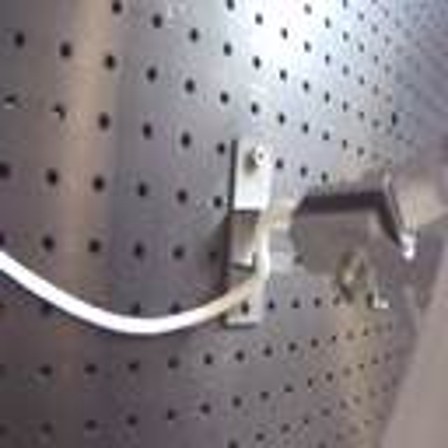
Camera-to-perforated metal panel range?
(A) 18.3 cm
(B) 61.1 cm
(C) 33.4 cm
(A)
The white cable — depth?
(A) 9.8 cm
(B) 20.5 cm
(B)
